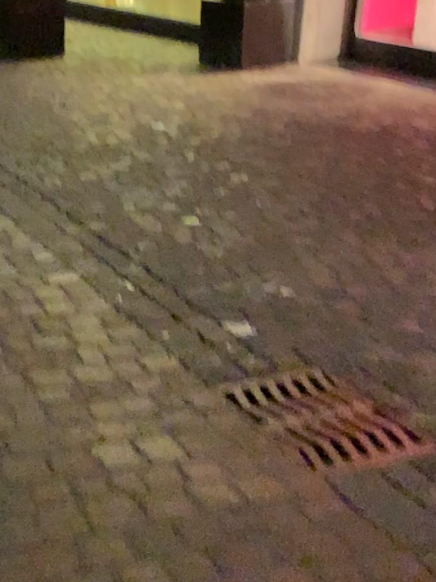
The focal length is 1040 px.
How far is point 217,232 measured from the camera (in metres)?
4.19

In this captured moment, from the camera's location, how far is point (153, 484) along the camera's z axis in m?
2.45

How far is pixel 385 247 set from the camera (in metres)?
4.15

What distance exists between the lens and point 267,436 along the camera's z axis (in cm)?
274

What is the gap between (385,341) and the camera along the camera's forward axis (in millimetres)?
3348

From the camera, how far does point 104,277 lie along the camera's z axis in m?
3.66

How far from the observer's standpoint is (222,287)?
367cm

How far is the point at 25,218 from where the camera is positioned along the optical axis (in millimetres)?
4164
